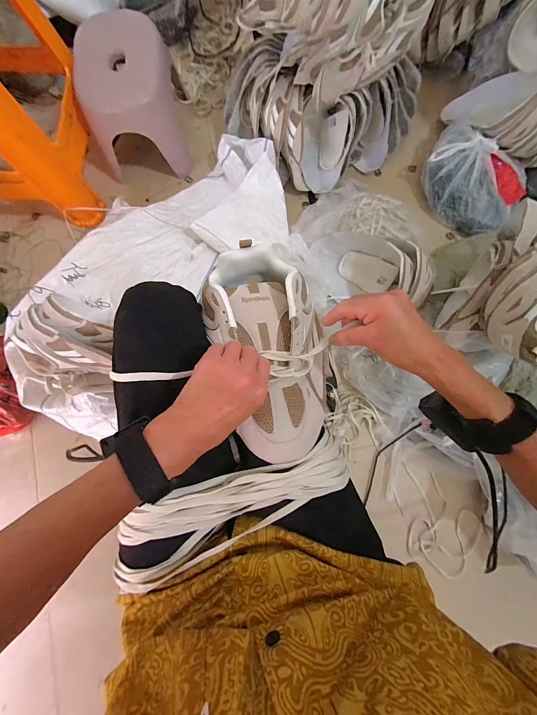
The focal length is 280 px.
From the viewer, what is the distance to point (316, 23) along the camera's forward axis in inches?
19.79

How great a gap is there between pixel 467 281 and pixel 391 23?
528 mm

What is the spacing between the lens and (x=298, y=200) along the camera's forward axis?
780mm

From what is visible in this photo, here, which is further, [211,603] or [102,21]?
[102,21]

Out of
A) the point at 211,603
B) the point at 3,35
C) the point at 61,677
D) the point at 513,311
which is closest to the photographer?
the point at 211,603

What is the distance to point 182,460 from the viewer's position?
0.749 ft

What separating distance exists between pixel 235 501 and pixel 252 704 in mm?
148

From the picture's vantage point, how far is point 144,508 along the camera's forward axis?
29.7 cm

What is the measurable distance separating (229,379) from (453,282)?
2.199ft

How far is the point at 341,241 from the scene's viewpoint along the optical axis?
67.4 cm

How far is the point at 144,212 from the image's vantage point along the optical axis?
70.1cm

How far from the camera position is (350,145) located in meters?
0.699

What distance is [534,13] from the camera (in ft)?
2.047

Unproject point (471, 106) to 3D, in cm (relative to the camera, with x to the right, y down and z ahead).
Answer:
(56.4, -69.5, 77.6)

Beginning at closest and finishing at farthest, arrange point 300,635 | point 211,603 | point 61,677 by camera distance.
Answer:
point 300,635
point 211,603
point 61,677

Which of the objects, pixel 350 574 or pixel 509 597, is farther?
pixel 509 597

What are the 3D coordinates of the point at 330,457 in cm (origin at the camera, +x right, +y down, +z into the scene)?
(7.7, 12.3, 34.5)

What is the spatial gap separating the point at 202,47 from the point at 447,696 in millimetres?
1341

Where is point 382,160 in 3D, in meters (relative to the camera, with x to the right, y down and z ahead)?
(0.309, -0.536, 0.760)

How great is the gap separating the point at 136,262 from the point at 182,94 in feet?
1.753

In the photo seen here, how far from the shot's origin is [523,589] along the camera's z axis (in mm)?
638

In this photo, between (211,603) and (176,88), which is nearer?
(211,603)

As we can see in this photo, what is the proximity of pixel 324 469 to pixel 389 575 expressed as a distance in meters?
0.123
